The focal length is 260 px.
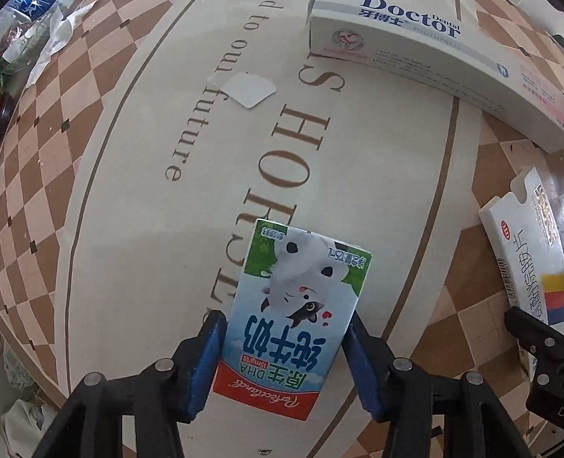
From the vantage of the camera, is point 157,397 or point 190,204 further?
point 190,204

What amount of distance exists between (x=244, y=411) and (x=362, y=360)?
13.4 cm

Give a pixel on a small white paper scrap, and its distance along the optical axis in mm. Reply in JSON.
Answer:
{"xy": [249, 91], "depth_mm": 168}

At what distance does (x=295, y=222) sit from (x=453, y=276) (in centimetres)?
11.9

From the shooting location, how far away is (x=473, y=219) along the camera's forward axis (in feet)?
0.493

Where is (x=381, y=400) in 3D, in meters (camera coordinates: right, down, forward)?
(0.030, 0.051, 0.060)

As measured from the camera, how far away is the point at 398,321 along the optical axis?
15.4 centimetres

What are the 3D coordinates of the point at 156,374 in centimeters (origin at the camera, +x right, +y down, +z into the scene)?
(-4.1, 4.6, 6.6)

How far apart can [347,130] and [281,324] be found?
0.129 m

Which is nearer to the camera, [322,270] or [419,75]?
[322,270]

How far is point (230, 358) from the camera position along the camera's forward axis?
106mm

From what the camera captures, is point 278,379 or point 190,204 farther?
point 190,204

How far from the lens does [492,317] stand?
0.476 ft

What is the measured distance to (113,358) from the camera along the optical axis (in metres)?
0.173

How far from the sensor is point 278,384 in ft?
0.338

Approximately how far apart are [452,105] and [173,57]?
0.237 meters

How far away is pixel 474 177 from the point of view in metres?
0.151

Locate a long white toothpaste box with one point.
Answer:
(439,64)

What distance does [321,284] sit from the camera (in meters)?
0.106
